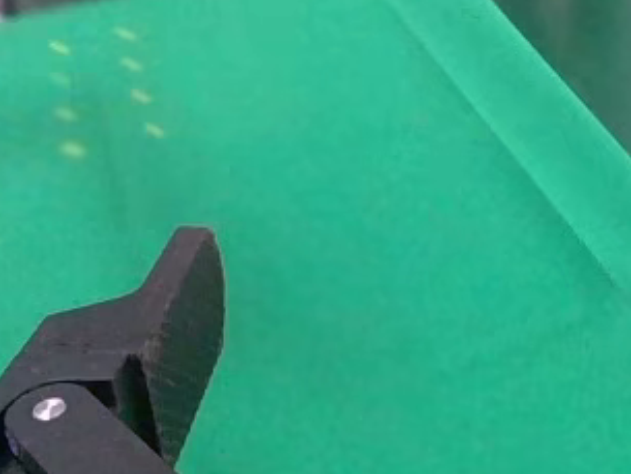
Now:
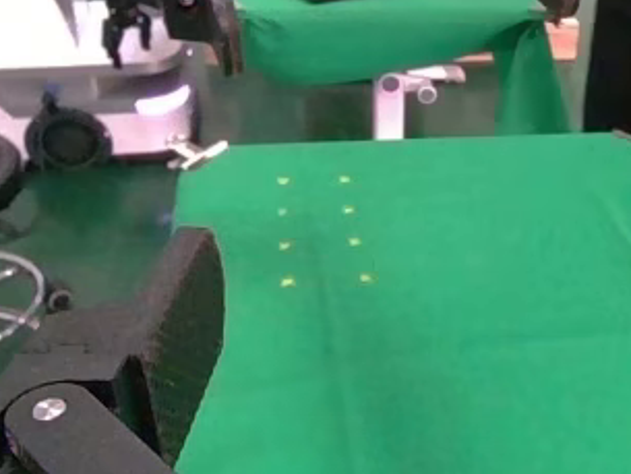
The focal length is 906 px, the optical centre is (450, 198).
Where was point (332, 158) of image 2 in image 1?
[109, 13]
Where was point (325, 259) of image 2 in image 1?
[110, 119]
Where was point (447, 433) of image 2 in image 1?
[248, 271]
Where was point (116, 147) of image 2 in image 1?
out of view
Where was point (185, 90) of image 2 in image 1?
out of view
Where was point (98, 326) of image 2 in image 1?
on the gripper
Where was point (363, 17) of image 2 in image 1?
out of view
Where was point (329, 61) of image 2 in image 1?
out of view
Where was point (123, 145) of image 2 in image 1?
out of view
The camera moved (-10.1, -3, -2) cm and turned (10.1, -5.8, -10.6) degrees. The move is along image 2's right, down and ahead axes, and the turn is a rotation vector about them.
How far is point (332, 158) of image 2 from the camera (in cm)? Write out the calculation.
Match in image 1: (109, 13)
Lens distortion: small
Corrected for the turn = (109, 13) rotated by (-10.1, 5.8, 10.6) degrees = (240, 130)
Disparity in x = 240 − 332 = -92 px
Pixels from centre = 240 − 450 = -210 px
Depth = (focal length × move right − pixels from centre × move ahead) ÷ disparity = (906 × (-10.1) − (-210) × (-2)) ÷ (-92) = (-9150.6 − 420) ÷ (-92) = -9570.6 ÷ (-92) = 104.0 cm
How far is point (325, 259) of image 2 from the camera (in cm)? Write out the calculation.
Match in image 1: (110, 119)
Lens distortion: small
Corrected for the turn = (110, 119) rotated by (-10.1, 5.8, 10.6) degrees = (217, 227)
Disparity in x = 217 − 325 = -108 px
Pixels from centre = 217 − 450 = -233 px
Depth = (focal length × move right − pixels from centre × move ahead) ÷ disparity = (906 × (-10.1) − (-233) × (-2)) ÷ (-108) = (-9150.6 − 466) ÷ (-108) = -9616.6 ÷ (-108) = 89.0 cm
